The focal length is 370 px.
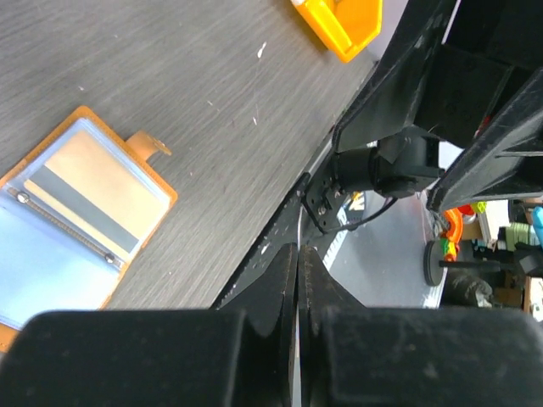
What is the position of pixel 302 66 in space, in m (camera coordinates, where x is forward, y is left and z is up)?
(0.500, -0.043, 0.188)

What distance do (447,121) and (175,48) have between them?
0.255 meters

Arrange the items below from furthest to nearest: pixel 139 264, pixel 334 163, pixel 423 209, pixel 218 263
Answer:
pixel 423 209 → pixel 334 163 → pixel 218 263 → pixel 139 264

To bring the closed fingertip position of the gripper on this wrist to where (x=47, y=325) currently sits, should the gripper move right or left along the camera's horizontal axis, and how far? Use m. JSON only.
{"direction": "left", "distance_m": 0.030}

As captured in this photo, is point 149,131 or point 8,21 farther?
point 149,131

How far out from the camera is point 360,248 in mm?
595

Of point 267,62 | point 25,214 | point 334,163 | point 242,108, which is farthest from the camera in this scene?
point 334,163

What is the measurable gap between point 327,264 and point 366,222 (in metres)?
0.104

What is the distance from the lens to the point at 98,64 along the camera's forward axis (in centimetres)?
29.3

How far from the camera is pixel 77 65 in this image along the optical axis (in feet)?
0.924

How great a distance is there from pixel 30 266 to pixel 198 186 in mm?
153

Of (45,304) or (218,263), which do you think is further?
(218,263)

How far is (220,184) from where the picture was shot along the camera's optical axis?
1.245 ft

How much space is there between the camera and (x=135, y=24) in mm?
318

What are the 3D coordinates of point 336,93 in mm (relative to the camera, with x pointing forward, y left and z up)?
(567, -102, 172)

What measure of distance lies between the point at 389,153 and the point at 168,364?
1.508 ft

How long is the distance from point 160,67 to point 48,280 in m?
0.196

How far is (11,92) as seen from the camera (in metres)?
0.250

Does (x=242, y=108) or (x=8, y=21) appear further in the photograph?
(x=242, y=108)

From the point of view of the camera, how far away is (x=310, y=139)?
0.507m

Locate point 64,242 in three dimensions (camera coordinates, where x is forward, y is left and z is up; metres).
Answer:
(0.260, 0.140, -0.026)

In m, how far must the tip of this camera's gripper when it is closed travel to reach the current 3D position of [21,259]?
0.191

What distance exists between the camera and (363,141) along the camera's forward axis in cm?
19.0

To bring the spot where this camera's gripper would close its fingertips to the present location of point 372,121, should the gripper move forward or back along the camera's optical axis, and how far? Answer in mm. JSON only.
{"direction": "forward", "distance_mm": 37}

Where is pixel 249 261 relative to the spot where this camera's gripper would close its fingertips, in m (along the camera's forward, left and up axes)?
(0.258, 0.032, -0.045)

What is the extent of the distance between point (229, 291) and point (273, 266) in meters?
0.282

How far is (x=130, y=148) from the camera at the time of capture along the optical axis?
30.4cm
